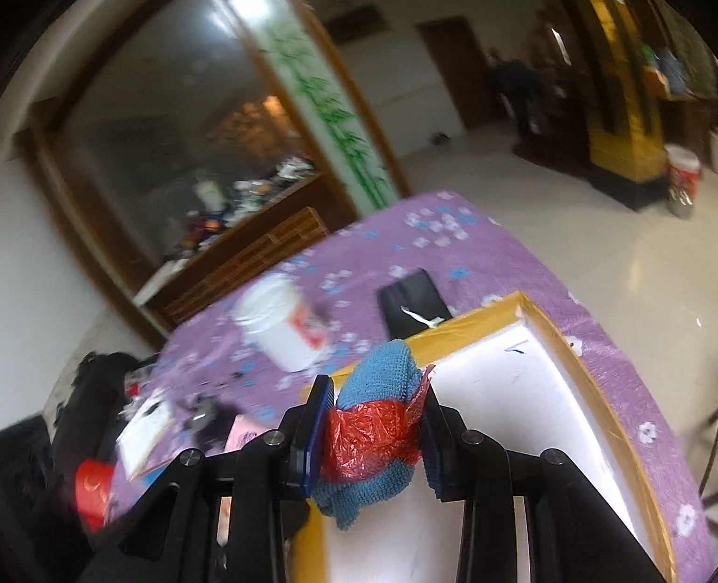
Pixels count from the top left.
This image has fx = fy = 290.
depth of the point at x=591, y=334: 20 cm.
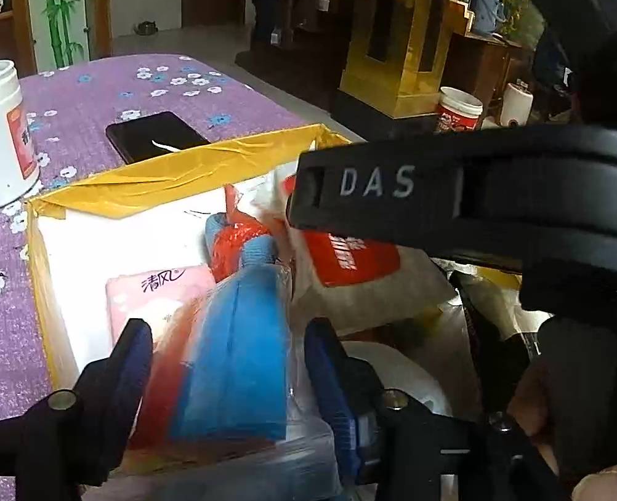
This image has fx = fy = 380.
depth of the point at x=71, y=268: 18 cm.
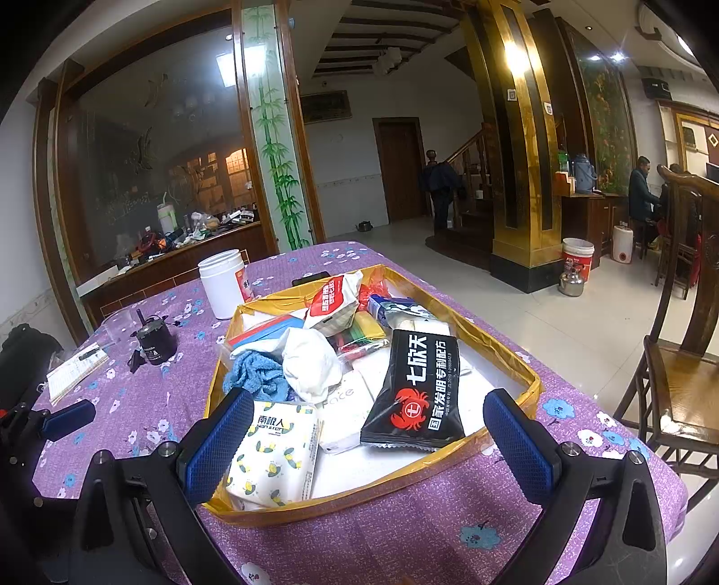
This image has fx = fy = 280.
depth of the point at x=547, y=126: 142 cm.
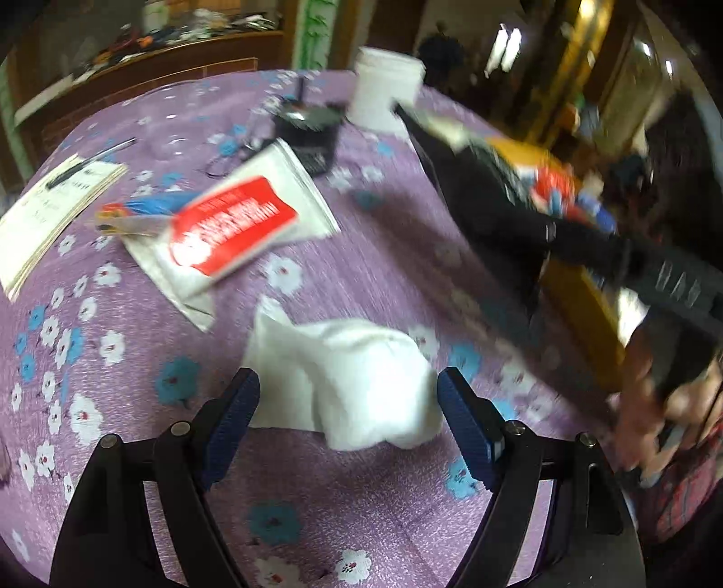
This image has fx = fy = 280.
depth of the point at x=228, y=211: 13 cm.
